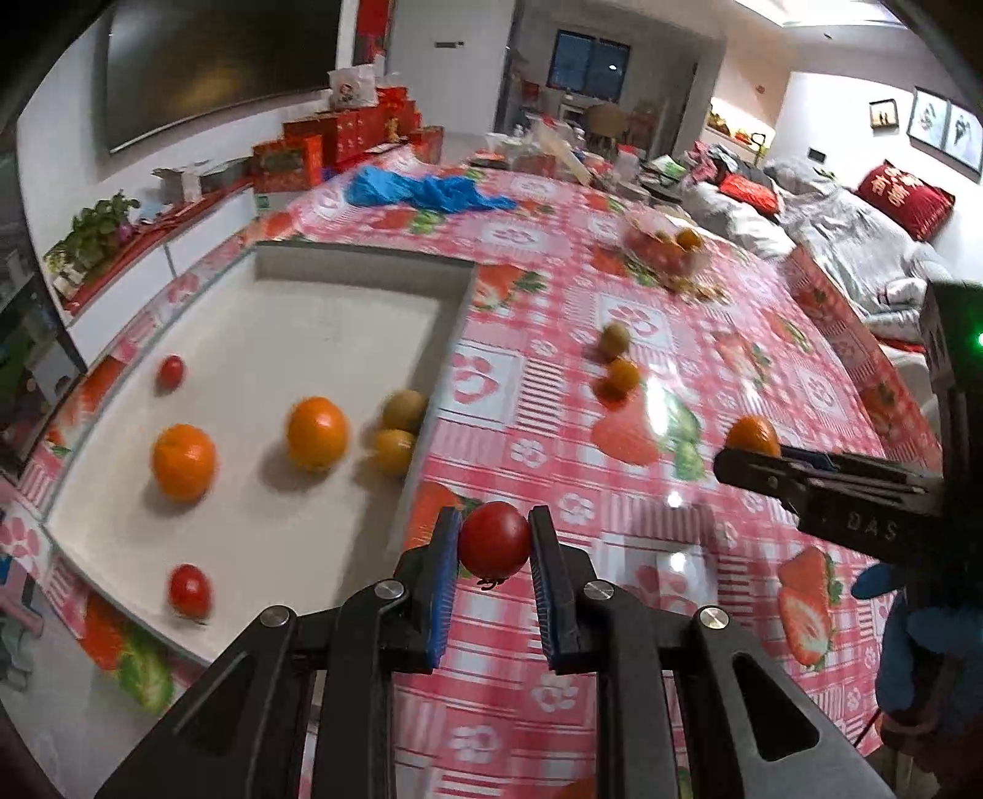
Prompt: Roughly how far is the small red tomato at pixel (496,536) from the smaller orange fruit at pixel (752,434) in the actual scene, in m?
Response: Looks like 0.137m.

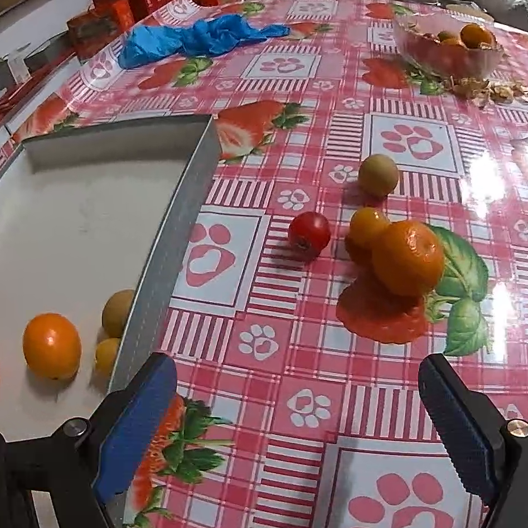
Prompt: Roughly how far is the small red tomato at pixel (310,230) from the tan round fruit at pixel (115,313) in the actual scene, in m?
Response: Looks like 0.109m.

